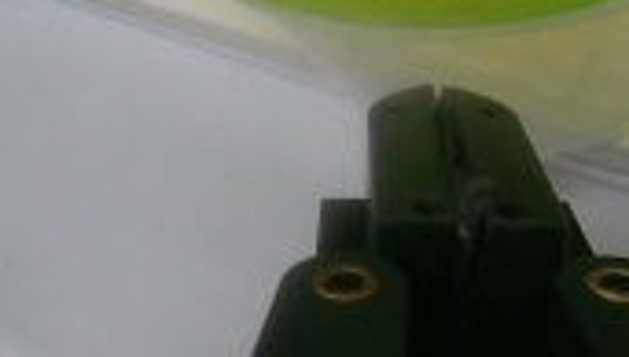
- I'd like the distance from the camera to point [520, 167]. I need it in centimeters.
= 8.7
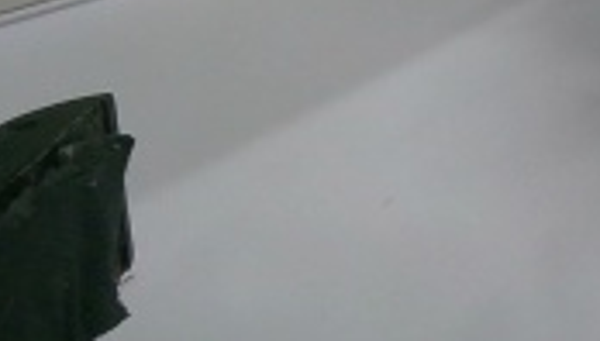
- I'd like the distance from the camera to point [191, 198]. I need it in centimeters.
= 22.0
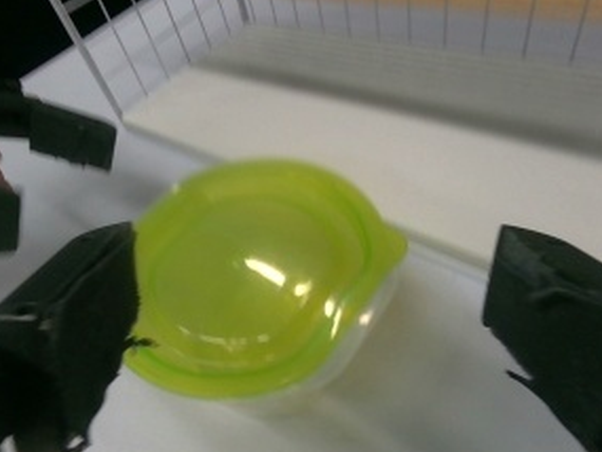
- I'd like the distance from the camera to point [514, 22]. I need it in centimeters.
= 34.6
